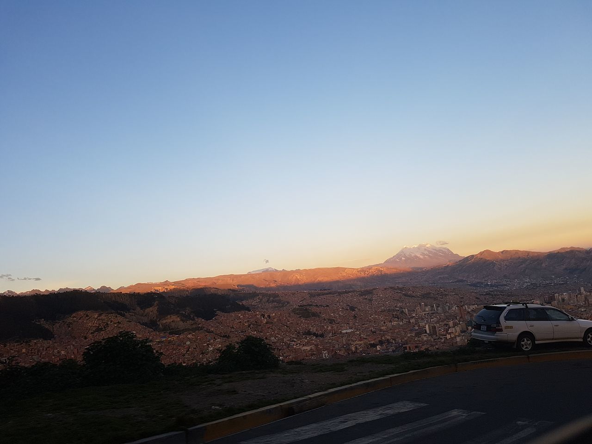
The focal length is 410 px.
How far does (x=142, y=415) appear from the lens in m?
6.83

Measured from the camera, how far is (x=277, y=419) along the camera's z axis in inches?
275

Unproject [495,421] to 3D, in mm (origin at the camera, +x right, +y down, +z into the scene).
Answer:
(2952, 2952, 6145)

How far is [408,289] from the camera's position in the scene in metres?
53.0

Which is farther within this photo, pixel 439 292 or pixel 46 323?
pixel 439 292

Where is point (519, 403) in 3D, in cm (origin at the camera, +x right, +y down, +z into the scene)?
(385, 313, 713)

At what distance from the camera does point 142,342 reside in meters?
11.5

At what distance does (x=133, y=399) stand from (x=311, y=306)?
34.5 m

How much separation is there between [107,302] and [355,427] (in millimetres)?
32299

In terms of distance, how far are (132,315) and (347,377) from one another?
2684 cm

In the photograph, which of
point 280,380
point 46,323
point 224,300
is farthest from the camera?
point 224,300

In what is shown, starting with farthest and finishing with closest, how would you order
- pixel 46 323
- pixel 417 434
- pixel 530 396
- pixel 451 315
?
pixel 451 315, pixel 46 323, pixel 530 396, pixel 417 434

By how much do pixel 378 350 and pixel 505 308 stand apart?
28.4ft

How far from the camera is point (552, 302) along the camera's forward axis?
3272 cm

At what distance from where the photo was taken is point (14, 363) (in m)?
17.2

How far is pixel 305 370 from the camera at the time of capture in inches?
445

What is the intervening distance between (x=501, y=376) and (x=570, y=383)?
1549mm

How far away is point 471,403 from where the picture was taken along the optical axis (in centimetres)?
731

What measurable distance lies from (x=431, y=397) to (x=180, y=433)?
480 cm

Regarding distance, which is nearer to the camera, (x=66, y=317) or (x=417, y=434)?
(x=417, y=434)

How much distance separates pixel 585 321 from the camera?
13.8 meters

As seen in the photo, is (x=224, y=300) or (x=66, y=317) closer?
(x=66, y=317)

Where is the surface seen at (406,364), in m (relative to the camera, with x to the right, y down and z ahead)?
(3.04, 3.90, 11.37)
